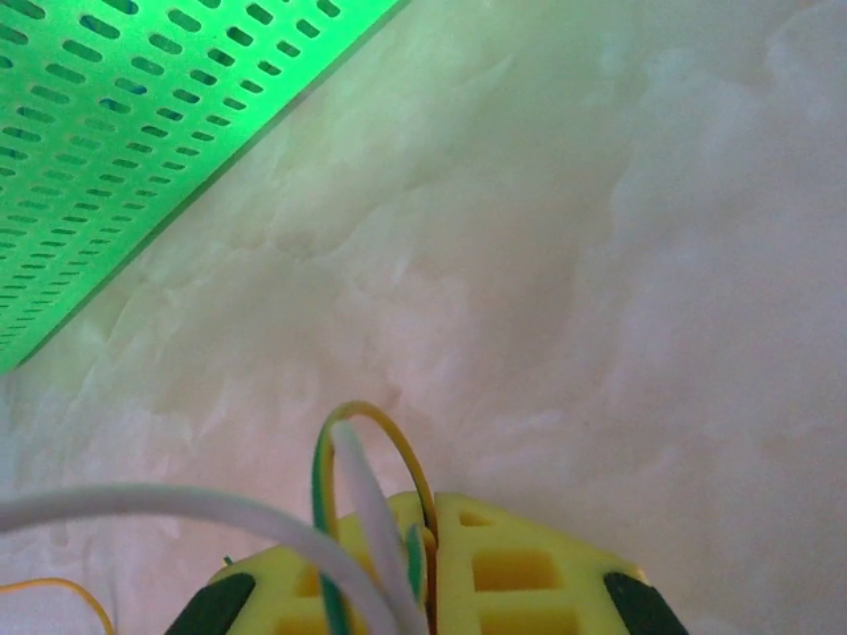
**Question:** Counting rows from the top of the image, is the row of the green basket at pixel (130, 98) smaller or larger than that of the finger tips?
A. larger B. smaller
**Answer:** B

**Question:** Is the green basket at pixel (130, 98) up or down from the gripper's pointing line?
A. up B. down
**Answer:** A

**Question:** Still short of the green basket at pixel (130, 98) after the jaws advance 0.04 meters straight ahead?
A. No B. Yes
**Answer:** B

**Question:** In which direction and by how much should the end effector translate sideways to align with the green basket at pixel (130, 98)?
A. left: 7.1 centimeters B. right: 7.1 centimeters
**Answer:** A

